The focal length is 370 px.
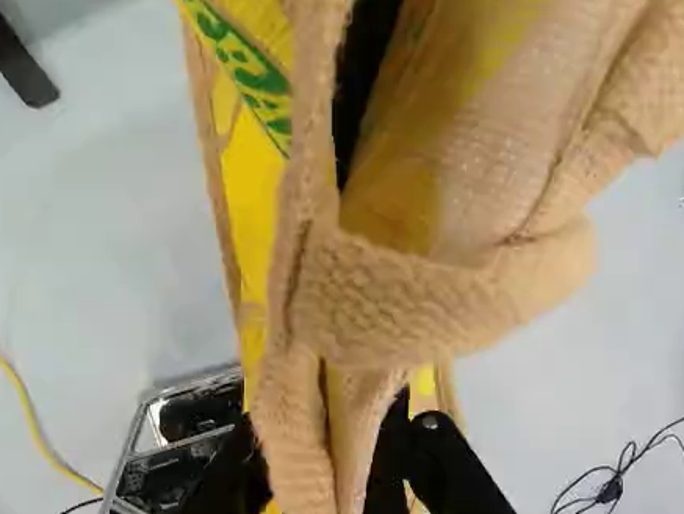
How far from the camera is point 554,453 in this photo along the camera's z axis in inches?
63.31

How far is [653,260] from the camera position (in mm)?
1517

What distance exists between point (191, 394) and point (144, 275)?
1.104 ft

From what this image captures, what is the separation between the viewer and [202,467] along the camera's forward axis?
729 mm

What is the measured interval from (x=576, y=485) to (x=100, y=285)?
2084 mm

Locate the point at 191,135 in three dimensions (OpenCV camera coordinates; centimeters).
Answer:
(-36.5, -29.4, 92.1)

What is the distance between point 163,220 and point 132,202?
0.079 m

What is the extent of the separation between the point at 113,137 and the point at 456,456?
1005 mm

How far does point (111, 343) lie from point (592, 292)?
5.307 ft

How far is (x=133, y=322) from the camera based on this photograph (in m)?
0.982

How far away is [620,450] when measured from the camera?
1735 millimetres

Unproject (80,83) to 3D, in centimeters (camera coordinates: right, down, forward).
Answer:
(-57.6, -38.1, 83.3)

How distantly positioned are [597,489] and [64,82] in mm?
2518

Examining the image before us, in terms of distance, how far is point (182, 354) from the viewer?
1039 mm

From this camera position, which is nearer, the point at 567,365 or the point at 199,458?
the point at 199,458

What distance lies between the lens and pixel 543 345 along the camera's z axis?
144.3 centimetres

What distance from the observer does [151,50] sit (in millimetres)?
857

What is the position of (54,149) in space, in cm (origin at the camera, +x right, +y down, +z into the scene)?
(-64.6, -24.0, 84.5)

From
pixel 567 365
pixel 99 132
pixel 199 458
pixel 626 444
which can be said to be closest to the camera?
pixel 199 458

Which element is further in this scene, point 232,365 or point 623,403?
point 623,403

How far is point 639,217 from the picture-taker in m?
1.437

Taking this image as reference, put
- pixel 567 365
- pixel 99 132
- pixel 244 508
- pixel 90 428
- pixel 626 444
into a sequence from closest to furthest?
pixel 244 508
pixel 99 132
pixel 90 428
pixel 567 365
pixel 626 444

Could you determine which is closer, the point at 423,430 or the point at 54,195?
the point at 423,430
